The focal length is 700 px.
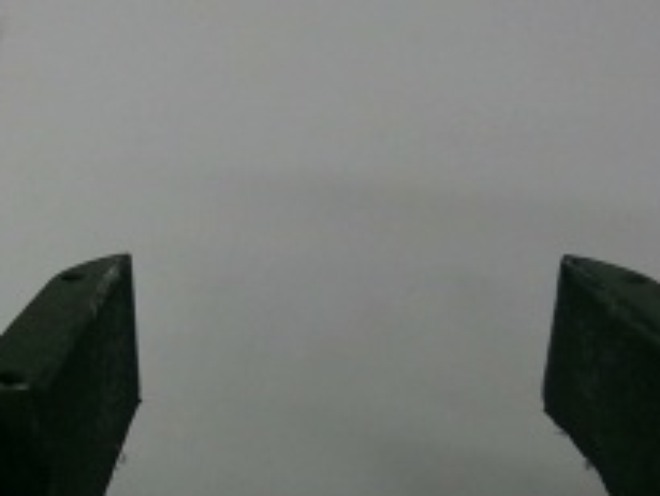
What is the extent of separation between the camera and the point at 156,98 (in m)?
0.196

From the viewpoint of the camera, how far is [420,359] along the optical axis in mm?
148

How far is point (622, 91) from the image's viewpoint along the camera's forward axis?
0.199 m

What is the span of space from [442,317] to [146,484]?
0.071m

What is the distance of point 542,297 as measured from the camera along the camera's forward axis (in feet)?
0.518

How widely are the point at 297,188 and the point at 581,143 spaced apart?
0.075m

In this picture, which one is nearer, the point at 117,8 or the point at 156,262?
the point at 156,262

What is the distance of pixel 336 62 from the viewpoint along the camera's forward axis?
0.206 meters

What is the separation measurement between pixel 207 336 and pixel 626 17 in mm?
163

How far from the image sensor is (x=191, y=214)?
0.561 ft

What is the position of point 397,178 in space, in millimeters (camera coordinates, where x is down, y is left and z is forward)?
(-17, -17, 178)

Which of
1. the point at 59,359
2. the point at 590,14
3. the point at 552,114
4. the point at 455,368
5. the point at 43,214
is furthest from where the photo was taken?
the point at 590,14

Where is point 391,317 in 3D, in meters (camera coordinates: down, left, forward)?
(0.015, -0.013, 0.154)

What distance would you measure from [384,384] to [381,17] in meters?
0.125

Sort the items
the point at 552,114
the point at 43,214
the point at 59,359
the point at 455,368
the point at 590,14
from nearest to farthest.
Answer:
1. the point at 59,359
2. the point at 455,368
3. the point at 43,214
4. the point at 552,114
5. the point at 590,14

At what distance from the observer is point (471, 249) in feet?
0.543

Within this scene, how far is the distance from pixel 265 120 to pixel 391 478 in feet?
0.334

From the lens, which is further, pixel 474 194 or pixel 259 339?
pixel 474 194

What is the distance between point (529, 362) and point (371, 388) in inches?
1.32

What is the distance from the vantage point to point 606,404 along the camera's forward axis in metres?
0.088

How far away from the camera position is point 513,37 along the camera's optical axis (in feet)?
0.702

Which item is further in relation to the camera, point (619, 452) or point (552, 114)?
point (552, 114)

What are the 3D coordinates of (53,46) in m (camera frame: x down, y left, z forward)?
(-0.062, 0.086, 0.211)
